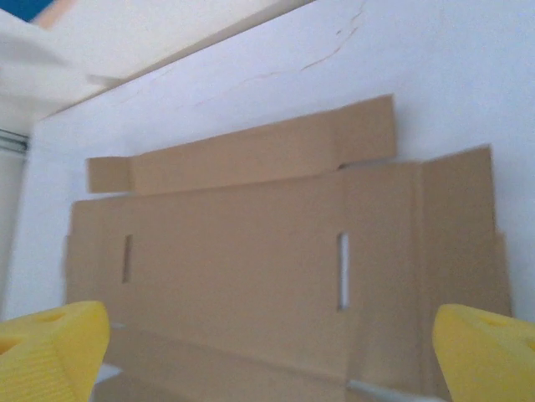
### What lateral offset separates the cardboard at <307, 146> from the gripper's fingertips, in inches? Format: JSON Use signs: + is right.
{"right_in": 1.3}

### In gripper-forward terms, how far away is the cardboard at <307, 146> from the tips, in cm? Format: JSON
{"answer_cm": 21.1}

